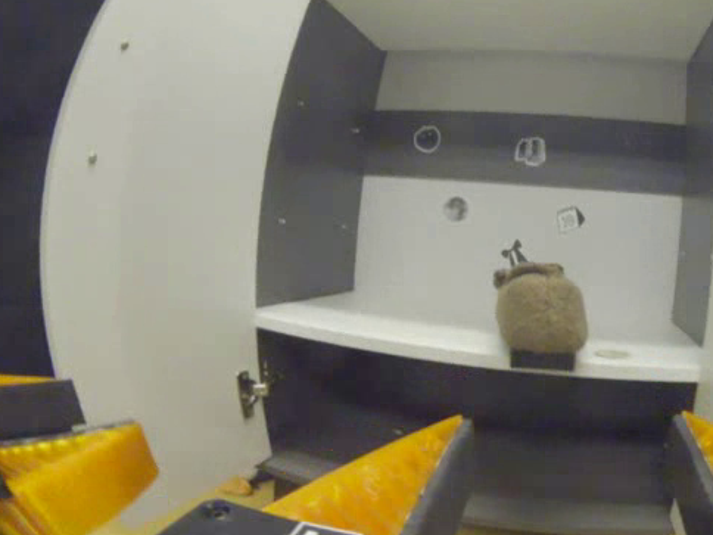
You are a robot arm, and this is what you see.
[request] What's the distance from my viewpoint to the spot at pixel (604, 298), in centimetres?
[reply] 55.6
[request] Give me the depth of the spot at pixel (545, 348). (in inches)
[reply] 12.0
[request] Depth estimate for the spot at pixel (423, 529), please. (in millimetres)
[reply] 96
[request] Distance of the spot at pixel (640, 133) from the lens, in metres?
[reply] 0.514
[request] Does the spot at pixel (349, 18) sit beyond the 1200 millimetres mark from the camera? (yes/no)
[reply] No
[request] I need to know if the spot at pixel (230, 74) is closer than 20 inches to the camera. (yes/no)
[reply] Yes
